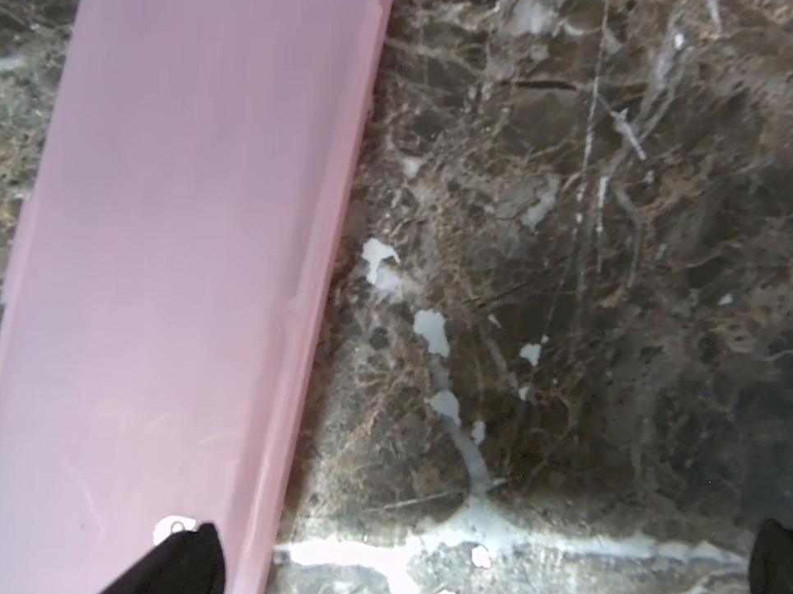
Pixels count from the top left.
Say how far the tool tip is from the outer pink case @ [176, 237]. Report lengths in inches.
About 4.6in.
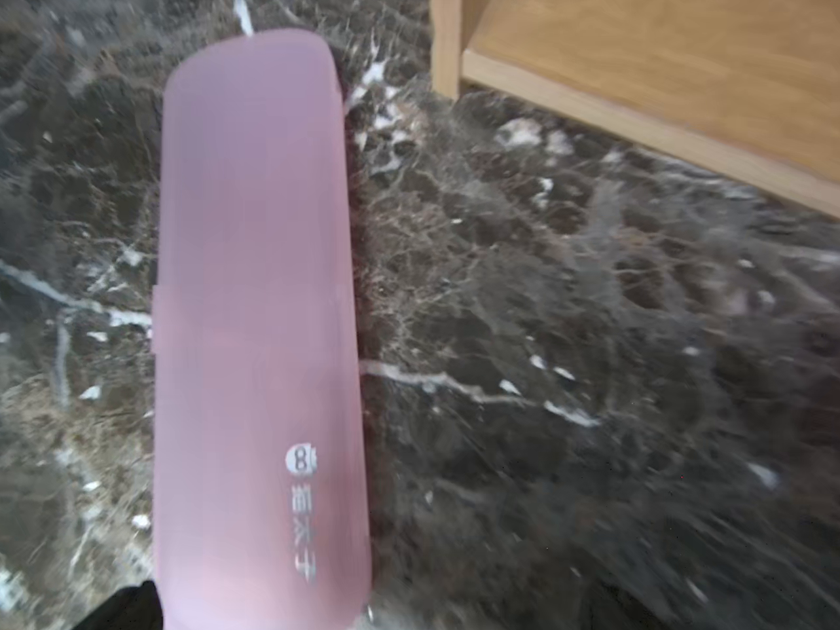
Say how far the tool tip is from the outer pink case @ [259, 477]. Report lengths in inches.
About 2.7in.
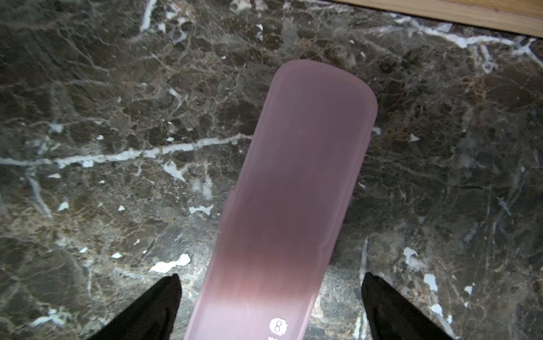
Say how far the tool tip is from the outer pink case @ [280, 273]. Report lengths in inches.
About 1.3in.
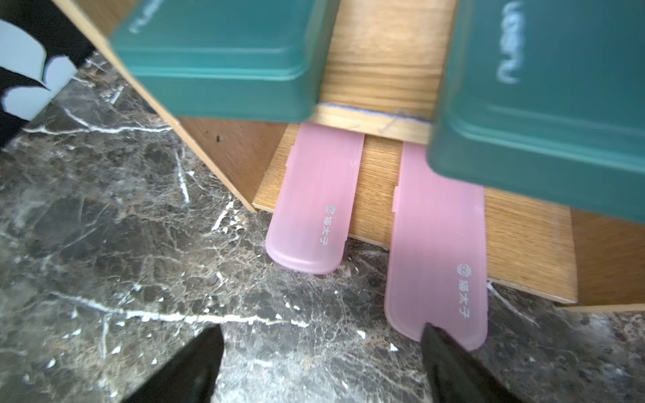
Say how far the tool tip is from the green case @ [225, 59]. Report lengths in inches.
About 4.0in.
